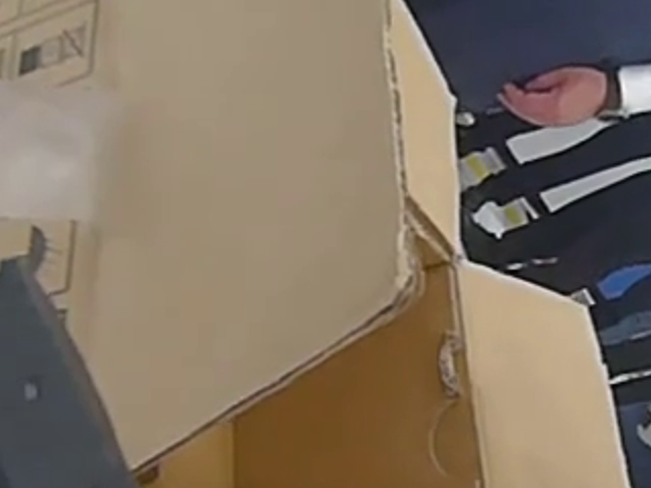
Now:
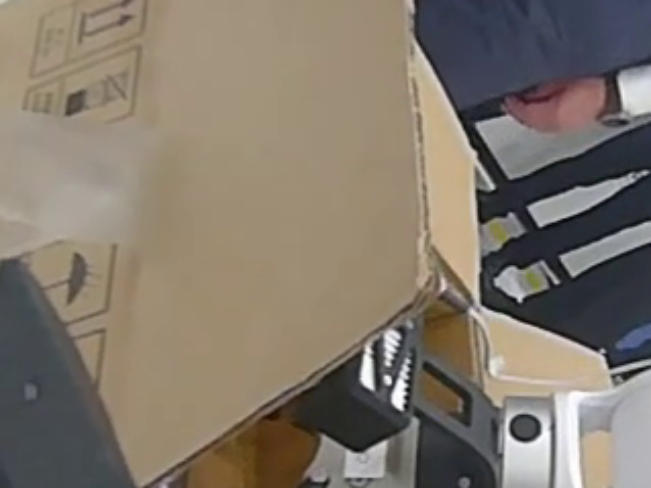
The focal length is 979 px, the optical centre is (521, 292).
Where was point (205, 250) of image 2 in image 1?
[171, 228]
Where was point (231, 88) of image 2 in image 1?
[196, 51]
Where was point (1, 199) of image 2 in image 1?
out of view
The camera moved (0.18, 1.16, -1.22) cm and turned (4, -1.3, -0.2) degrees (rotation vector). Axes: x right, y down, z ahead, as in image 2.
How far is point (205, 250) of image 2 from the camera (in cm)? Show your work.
Match in image 1: (171, 228)
Lens distortion: small
Corrected for the turn = (171, 228) rotated by (-4, 1.3, 0.2) degrees = (197, 296)
Parallax in y = 296 - 250 = 46 px
Pixels from centre = 296 - 292 = 4 px
Depth = (focal length * move down - pixels from centre * move ahead) / parallax = (979 * 1.16 - 4 * (-1.22)) / 46 = (1135.64 - (-4.88)) / 46 = 1140.52 / 46 = 24.8 cm
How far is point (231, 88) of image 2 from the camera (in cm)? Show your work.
Match in image 1: (196, 51)
Lens distortion: small
Corrected for the turn = (196, 51) rotated by (-4, 1.3, 0.2) degrees = (226, 123)
Parallax in y = 123 - 88 = 35 px
Pixels from centre = 123 - 292 = -169 px
Depth = (focal length * move down - pixels from centre * move ahead) / parallax = (979 * 1.16 - (-169) * (-1.22)) / 35 = (1135.64 - 206.18) / 35 = 929.46 / 35 = 26.6 cm
